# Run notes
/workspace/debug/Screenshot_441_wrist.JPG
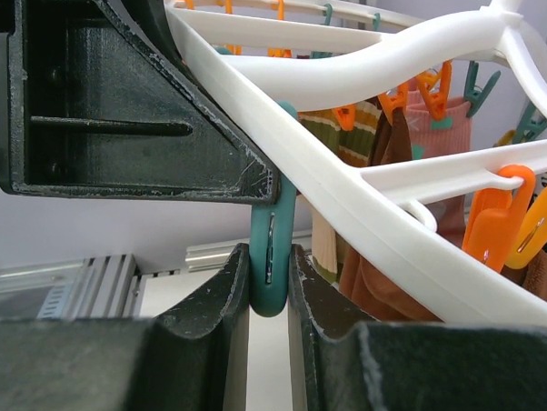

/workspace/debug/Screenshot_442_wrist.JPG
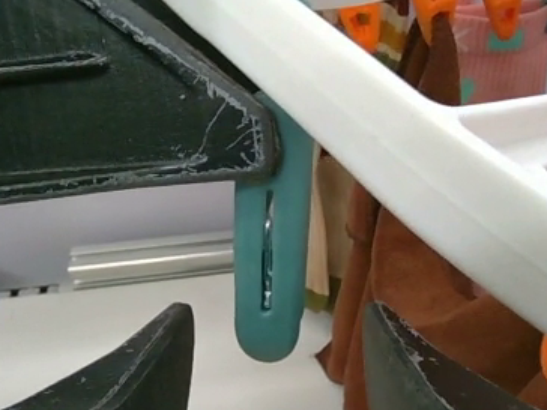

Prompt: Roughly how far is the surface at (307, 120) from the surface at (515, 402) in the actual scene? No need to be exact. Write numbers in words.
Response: Fifty-six millimetres

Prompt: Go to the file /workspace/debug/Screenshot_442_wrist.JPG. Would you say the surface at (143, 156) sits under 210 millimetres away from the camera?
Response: Yep

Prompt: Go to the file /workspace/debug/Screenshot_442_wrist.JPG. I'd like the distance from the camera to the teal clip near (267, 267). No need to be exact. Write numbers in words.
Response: One hundred eighteen millimetres

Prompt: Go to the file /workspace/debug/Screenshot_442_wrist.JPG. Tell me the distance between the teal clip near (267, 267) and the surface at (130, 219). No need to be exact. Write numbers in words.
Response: Five hundred thirty-seven millimetres

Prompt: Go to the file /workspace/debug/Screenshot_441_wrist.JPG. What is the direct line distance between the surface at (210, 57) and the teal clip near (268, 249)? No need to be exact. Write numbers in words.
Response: Seventy millimetres

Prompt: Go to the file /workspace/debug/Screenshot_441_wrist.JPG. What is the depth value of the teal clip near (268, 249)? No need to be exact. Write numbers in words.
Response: One hundred twenty-four millimetres

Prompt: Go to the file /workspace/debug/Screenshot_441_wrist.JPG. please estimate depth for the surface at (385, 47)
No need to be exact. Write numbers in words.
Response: One hundred sixty-seven millimetres

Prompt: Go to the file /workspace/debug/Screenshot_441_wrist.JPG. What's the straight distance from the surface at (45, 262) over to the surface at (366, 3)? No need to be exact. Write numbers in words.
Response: Six hundred seventy-eight millimetres

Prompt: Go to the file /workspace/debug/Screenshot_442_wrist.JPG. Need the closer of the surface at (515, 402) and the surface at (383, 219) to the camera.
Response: The surface at (515, 402)

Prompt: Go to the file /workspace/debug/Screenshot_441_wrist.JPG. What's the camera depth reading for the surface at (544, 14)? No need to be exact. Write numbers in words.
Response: Four hundred eighty-two millimetres

